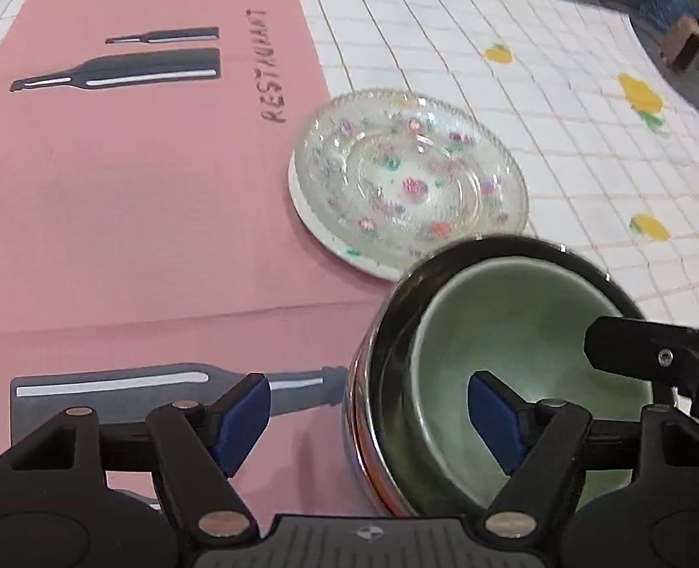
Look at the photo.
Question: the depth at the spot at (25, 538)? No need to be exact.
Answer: Approximately 0.05 meters.

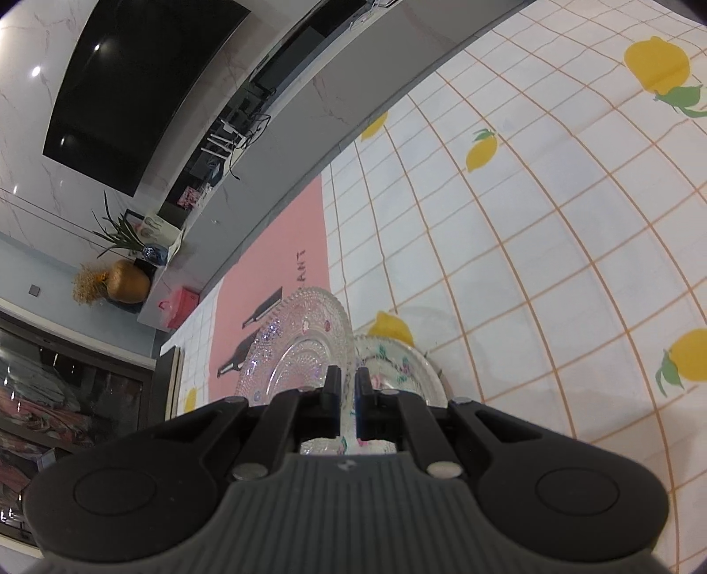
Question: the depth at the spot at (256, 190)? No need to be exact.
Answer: Approximately 1.53 meters.

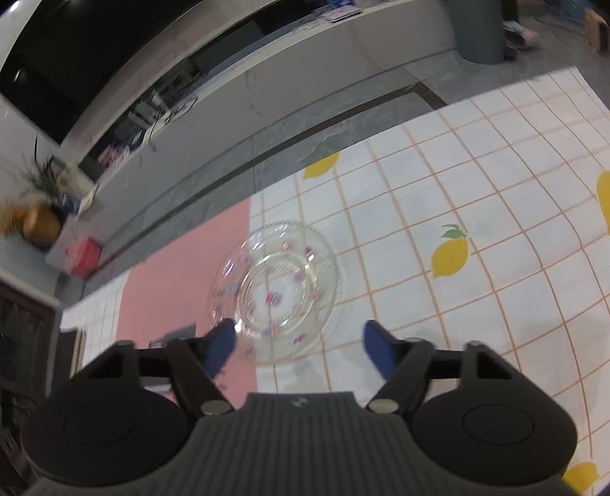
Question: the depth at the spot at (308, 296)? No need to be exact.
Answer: Approximately 0.27 meters.

